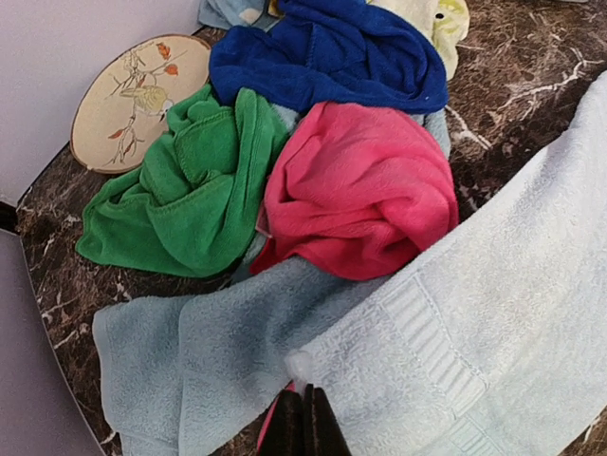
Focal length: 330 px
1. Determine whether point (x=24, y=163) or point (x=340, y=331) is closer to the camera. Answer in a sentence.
Point (x=340, y=331) is closer.
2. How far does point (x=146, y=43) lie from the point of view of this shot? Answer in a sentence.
It's roughly 13.7 inches from the lens.
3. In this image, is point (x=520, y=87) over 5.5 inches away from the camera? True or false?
true
